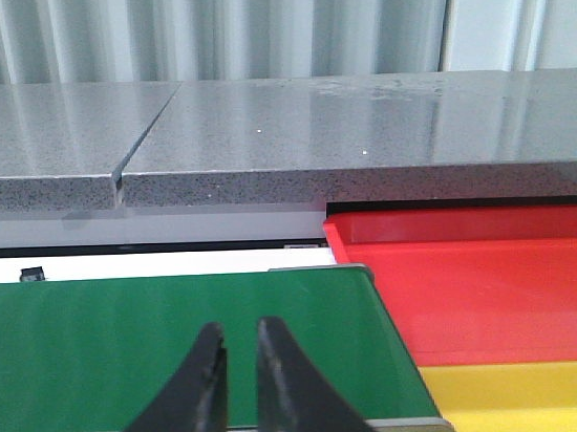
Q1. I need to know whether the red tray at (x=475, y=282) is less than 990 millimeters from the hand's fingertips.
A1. Yes.

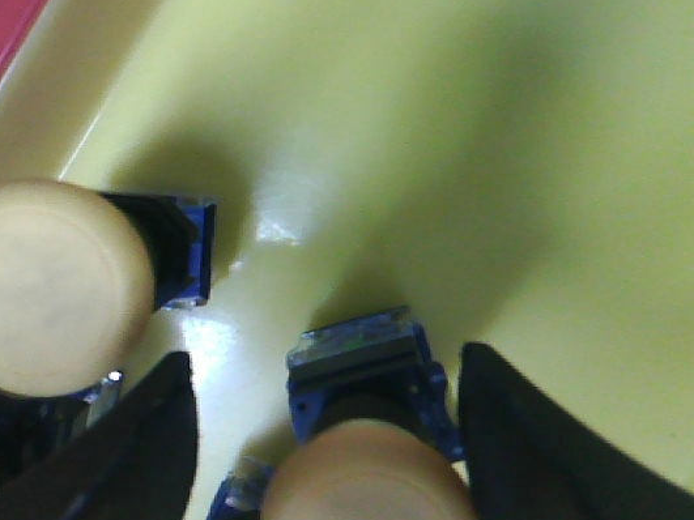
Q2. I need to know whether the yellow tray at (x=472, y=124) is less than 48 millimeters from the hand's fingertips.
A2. No.

